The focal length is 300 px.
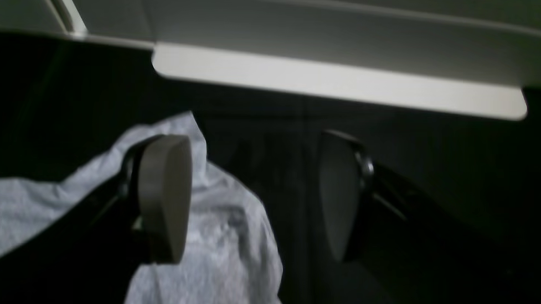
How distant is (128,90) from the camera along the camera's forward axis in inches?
15.66

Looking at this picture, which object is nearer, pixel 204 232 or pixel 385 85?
pixel 204 232

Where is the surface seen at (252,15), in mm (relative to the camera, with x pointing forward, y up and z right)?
(394, 176, -24)

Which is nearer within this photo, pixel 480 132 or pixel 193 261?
pixel 193 261

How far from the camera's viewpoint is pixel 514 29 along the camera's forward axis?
398 mm

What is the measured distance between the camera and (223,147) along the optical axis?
0.381 metres

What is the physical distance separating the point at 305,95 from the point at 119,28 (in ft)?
0.923

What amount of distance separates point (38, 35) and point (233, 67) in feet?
0.932

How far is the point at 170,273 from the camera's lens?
30.0cm

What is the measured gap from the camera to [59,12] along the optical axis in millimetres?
401

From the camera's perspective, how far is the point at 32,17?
40.4cm

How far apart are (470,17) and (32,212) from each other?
21.81 inches

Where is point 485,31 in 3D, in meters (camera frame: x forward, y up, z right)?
(0.405, 0.153, 0.273)

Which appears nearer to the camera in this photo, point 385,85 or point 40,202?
point 40,202

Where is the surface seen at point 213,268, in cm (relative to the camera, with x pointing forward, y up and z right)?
(31.0, -12.2, -6.0)

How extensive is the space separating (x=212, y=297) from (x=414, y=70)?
42.2 centimetres

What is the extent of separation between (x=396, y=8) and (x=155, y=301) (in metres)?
0.424

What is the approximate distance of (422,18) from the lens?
1.279 feet

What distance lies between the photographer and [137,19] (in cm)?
40.6

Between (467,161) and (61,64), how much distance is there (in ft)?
1.893

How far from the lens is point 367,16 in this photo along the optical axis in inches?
15.30
